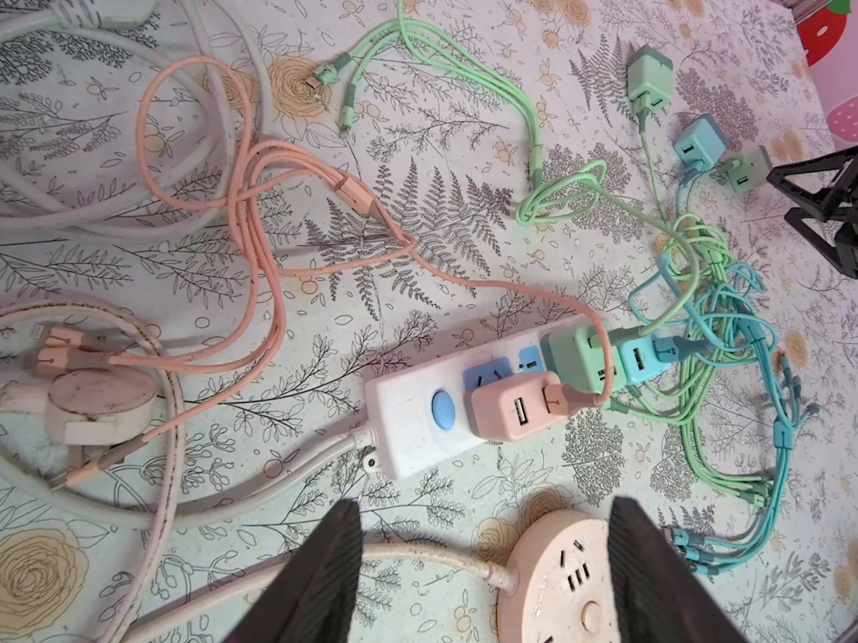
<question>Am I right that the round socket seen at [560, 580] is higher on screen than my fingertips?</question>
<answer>No.</answer>
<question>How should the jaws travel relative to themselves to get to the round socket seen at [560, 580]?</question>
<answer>4.5 centimeters to the right, 18.9 centimeters down and 9.8 centimeters forward in the gripper frame.</answer>
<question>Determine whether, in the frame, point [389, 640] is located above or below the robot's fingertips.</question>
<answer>Point [389, 640] appears below the robot's fingertips in the frame.</answer>
